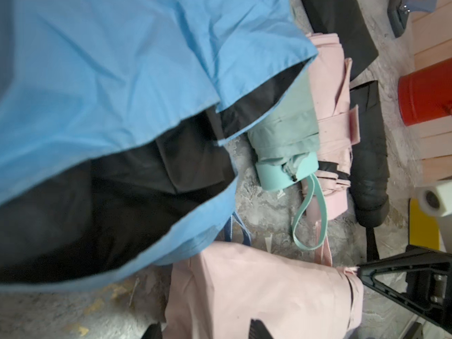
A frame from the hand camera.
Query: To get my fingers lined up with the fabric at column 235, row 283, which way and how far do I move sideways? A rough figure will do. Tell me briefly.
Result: I'd say 16mm right.
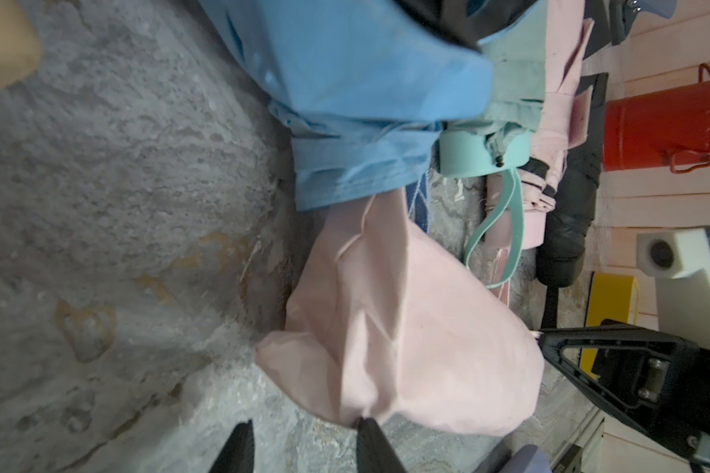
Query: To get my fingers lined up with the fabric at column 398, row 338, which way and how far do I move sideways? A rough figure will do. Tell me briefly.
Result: I'd say 25mm right.
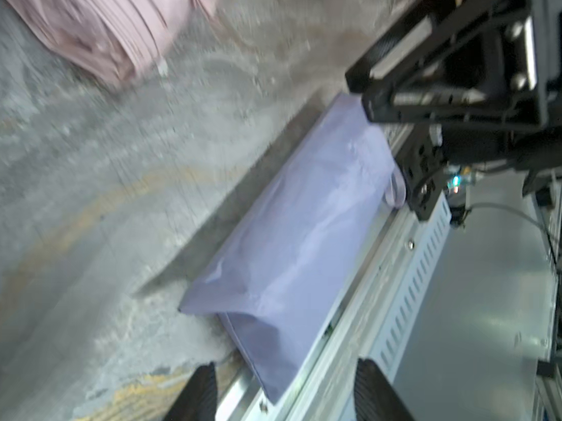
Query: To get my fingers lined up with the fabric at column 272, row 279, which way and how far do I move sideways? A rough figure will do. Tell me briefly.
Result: I'd say 6mm left.
